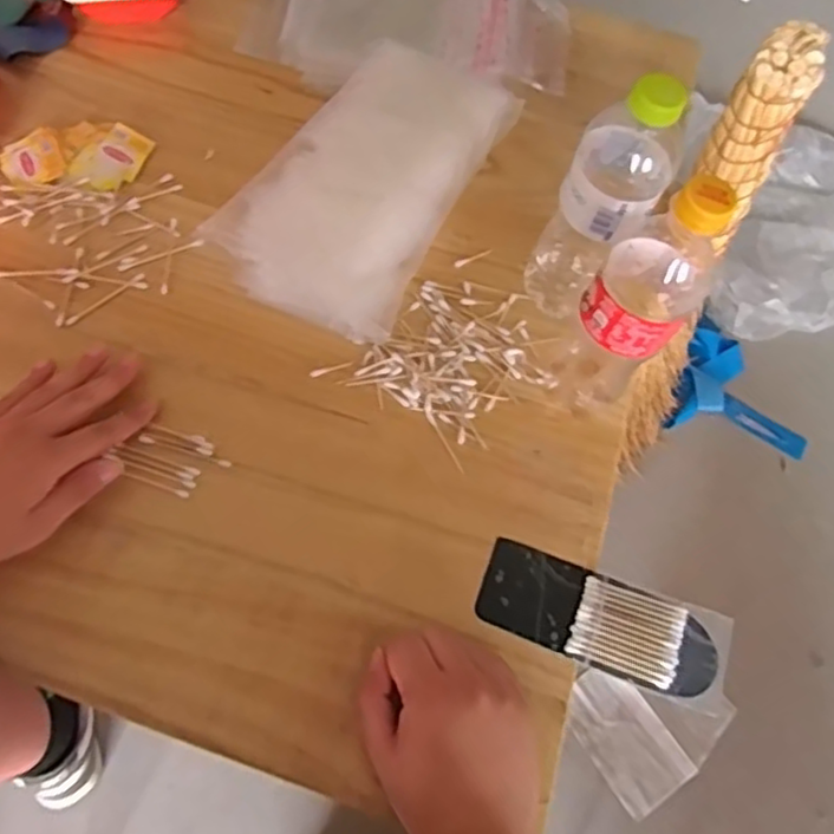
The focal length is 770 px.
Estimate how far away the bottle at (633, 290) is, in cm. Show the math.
Endpoints: (735, 194), (558, 384)
Real size ≈ 17.4 cm
Apparent size = √((735 - 558)² + (384 - 194)²) = 260 px
Depth = focal length × real size / apparent size = 770 × 17.4 / 260 = 51.5 cm
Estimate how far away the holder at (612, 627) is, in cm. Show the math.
Endpoints: (482, 577), (720, 669)
Real size ≈ 17.6 cm
Apparent size = √((720 - 482)² + (669 - 577)²) = 255 px
Depth = focal length × real size / apparent size = 770 × 17.6 / 255 = 53.1 cm
